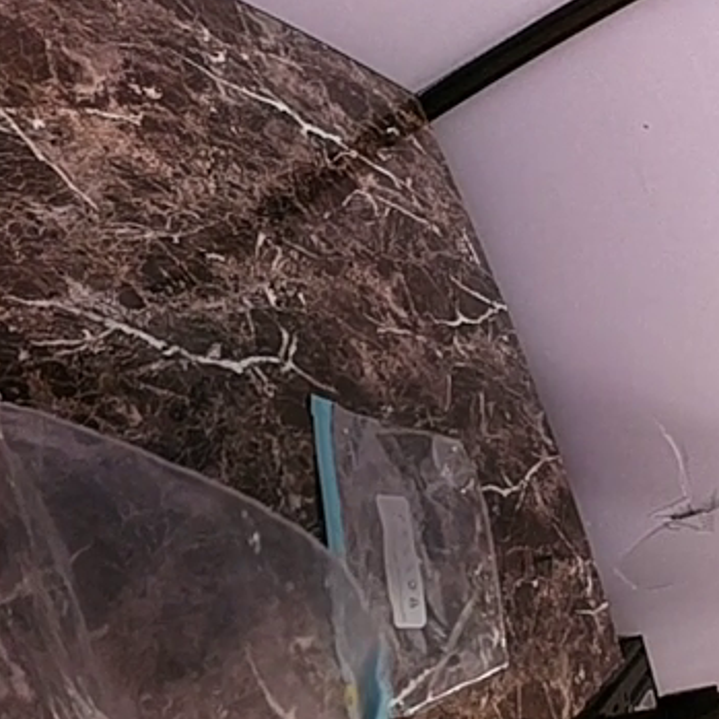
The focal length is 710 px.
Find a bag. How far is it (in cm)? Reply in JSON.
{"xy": [402, 497], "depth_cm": 47.2}
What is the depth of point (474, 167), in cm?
86.1
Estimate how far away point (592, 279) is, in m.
0.777
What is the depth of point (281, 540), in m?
0.382
